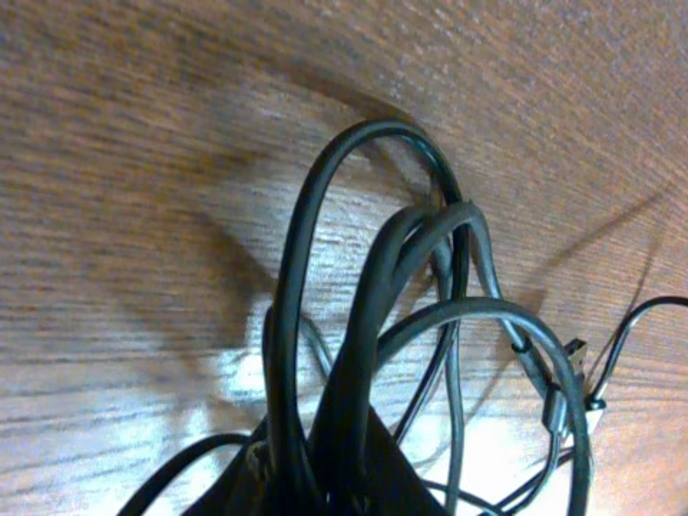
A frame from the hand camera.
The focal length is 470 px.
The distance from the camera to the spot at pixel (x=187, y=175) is 0.076 metres.
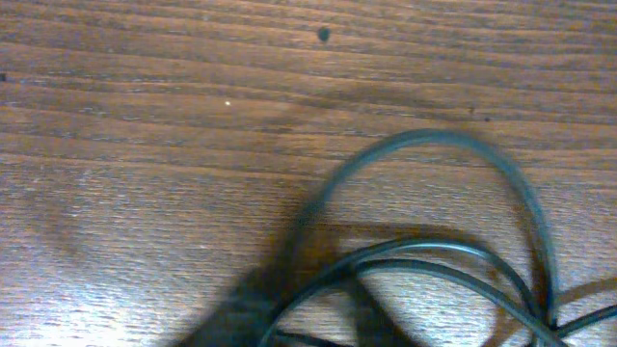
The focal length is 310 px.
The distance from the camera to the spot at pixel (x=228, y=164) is 0.098 metres.
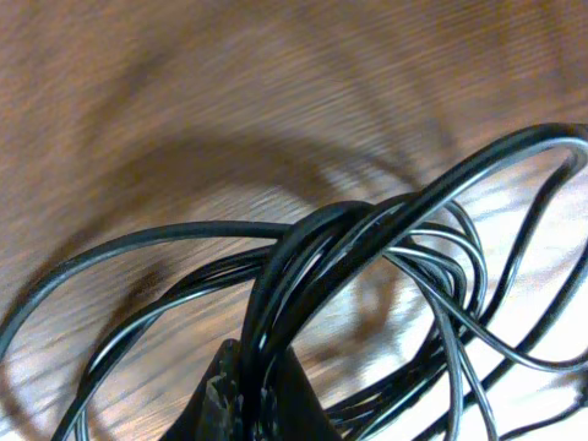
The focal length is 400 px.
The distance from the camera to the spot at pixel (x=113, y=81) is 0.092 metres.
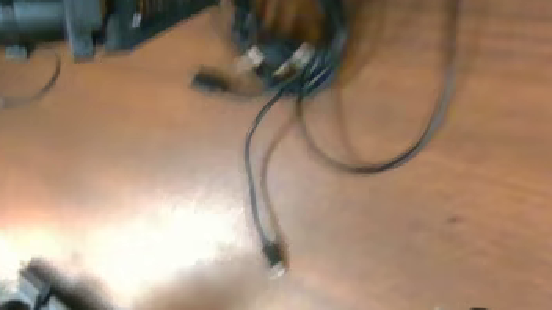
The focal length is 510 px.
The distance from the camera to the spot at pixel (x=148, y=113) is 0.492 metres.
